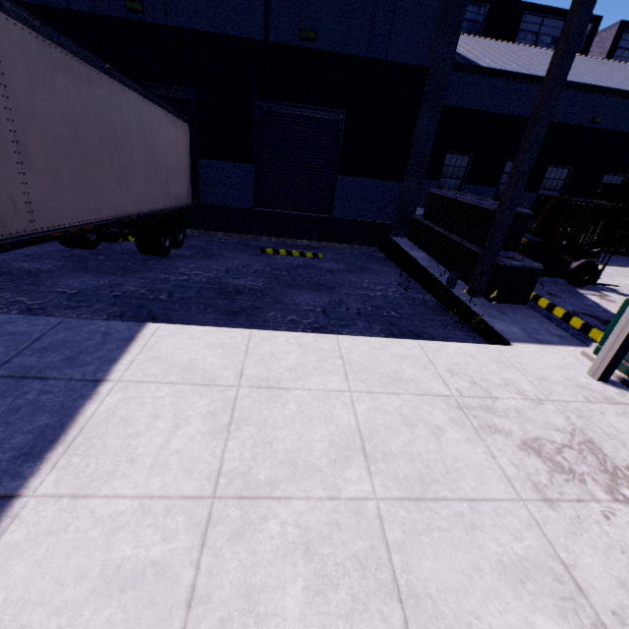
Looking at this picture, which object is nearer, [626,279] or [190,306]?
[190,306]

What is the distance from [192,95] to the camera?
34.1ft

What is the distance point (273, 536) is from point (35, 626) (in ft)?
4.25

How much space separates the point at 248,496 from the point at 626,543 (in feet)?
9.53

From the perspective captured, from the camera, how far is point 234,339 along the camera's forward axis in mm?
4273

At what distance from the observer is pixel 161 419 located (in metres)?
2.95

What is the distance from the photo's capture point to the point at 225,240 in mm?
12445

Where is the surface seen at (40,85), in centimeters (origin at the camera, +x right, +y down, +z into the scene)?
(-373, -311, 428)

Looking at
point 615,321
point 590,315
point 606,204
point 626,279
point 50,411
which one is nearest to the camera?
point 50,411

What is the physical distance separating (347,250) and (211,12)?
28.2 feet

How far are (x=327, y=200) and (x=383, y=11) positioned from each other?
5.65 metres

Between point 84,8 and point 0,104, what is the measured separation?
347 inches

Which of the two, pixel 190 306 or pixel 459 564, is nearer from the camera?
pixel 459 564

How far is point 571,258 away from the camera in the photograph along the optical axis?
348 inches

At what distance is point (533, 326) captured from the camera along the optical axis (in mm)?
6332

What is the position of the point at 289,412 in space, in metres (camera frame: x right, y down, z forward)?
(-0.26, 1.00, 3.20)

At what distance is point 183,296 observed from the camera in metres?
6.73

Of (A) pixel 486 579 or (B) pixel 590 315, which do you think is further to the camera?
(B) pixel 590 315

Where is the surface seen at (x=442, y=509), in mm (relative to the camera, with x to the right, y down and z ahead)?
(1008, 1533, 2471)

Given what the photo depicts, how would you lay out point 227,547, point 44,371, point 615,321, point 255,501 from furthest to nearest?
point 615,321 > point 44,371 > point 255,501 > point 227,547

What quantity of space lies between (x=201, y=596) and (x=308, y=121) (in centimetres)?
1230

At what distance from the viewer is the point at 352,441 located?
2.96 meters

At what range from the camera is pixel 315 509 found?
7.74ft
